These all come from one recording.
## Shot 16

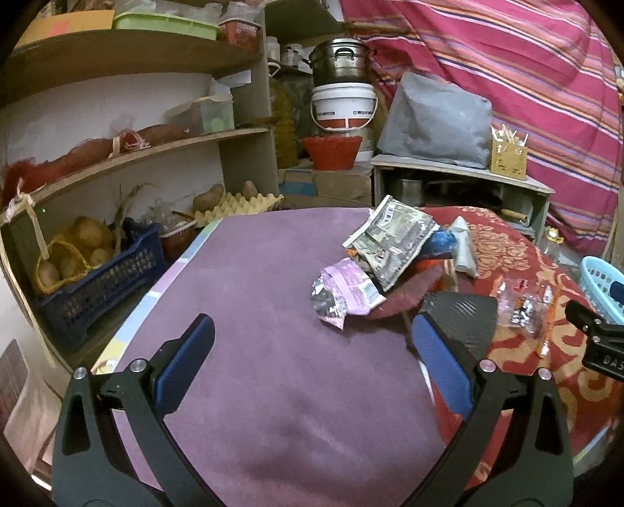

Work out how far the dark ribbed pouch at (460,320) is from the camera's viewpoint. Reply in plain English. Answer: Approximately 16.6 cm.
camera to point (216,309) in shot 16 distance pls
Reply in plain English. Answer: Close to 27.7 cm.
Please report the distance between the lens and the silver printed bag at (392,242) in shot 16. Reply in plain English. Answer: Around 25.5 cm.
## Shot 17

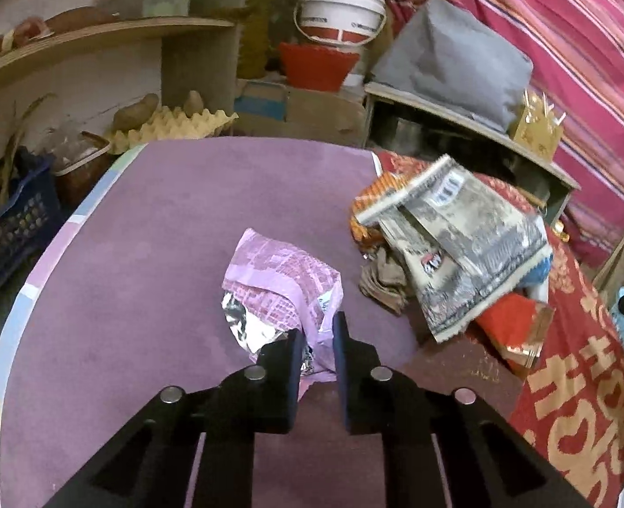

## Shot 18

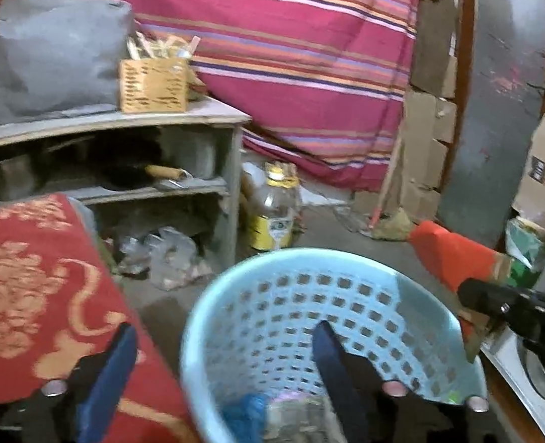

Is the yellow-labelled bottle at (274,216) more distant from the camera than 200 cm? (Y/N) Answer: N.
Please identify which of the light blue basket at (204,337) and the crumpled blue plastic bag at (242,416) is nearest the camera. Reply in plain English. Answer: The light blue basket is nearer the lens.
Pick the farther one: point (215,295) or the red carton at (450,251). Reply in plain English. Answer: Farther: point (215,295)
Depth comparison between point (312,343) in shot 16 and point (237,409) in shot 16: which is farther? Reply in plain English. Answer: I think point (312,343) in shot 16.
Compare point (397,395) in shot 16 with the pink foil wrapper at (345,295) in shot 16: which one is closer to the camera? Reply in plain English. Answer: Point (397,395) in shot 16.
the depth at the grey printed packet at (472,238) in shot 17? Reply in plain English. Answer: Estimated at 14.4 cm.
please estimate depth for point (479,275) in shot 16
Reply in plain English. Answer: Looks like 28.9 cm.
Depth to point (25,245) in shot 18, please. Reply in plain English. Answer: About 26.7 cm.
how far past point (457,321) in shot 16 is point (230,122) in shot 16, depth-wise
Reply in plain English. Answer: About 50.4 cm.
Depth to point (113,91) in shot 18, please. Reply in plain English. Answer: About 62.0 cm.
